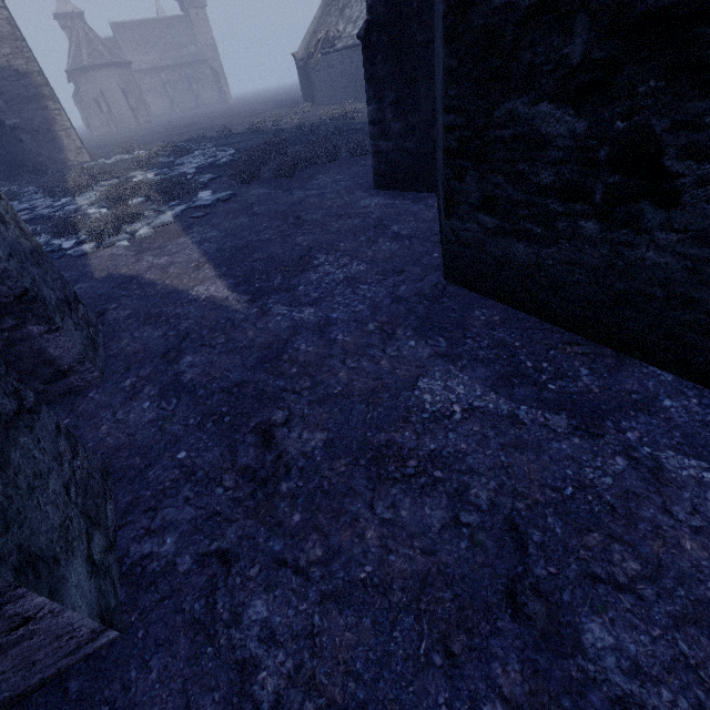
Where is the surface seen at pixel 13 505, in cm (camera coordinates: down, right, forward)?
(60, -135, 141)

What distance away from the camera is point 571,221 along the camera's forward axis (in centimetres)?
235

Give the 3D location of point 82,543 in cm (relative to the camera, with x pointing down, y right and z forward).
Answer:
(90, -131, 171)

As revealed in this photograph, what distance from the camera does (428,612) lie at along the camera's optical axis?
1528 mm

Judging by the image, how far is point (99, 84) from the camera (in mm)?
47438

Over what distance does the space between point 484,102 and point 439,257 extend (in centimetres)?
175

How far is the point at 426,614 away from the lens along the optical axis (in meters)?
1.53

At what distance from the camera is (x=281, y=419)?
8.31 feet

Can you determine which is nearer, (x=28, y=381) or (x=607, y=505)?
(x=607, y=505)

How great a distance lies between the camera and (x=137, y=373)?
326 centimetres

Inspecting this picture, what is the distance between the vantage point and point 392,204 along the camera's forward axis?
5.87m

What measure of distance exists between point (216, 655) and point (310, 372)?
5.90 ft

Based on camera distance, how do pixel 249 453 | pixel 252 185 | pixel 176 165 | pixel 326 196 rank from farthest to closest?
pixel 176 165, pixel 252 185, pixel 326 196, pixel 249 453

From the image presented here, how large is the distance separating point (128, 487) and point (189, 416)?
0.60 m

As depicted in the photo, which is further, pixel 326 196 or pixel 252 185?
pixel 252 185

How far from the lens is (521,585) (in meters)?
1.55

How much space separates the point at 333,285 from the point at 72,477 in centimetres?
283

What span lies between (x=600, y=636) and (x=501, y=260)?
8.14 feet

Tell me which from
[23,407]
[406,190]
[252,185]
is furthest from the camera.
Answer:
[252,185]

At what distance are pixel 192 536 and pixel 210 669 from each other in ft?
2.09

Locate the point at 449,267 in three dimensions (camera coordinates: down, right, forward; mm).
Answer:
(-869, 946, 3541)

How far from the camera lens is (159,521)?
6.77 feet

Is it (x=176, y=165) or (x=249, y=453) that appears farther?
(x=176, y=165)
